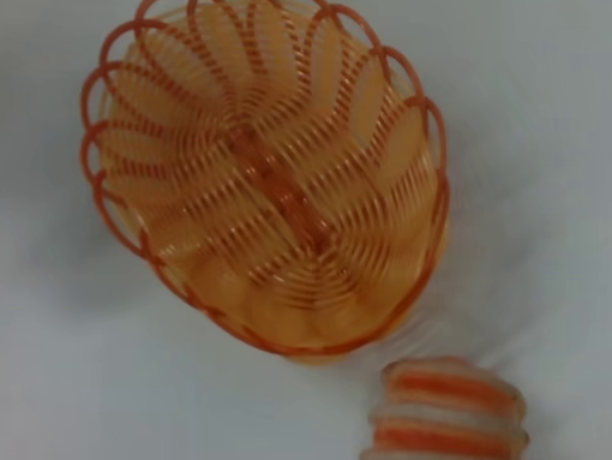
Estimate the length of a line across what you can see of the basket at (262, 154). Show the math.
True span: about 13.3 cm
Edges: (160, 279), (381, 44)
Span in the image = sqrt((381 - 160)^2 + (279 - 44)^2) = 323 px
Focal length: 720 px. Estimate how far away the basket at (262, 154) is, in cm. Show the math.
Depth = focal length * true span / span in the image = 720 * 13.3 / 323 = 29.6 cm
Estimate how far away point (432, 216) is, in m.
0.277
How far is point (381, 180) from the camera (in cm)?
31.1
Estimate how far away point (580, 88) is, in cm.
32.8
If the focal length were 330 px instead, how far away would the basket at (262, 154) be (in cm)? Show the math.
Depth = focal length * true span / span in the image = 330 * 13.3 / 323 = 13.6 cm
